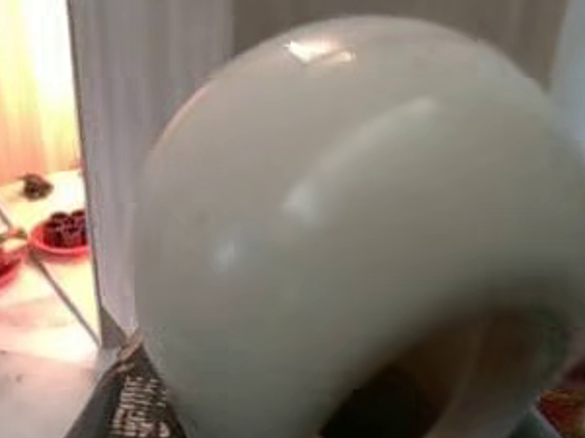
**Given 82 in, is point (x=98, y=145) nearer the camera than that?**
Yes

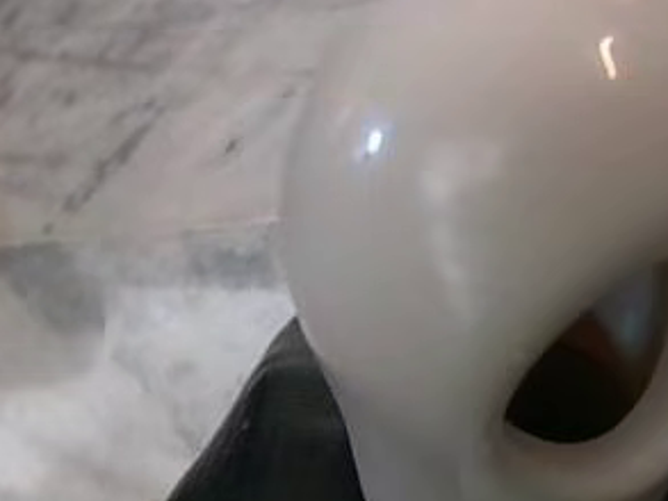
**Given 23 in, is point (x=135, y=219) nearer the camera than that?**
No

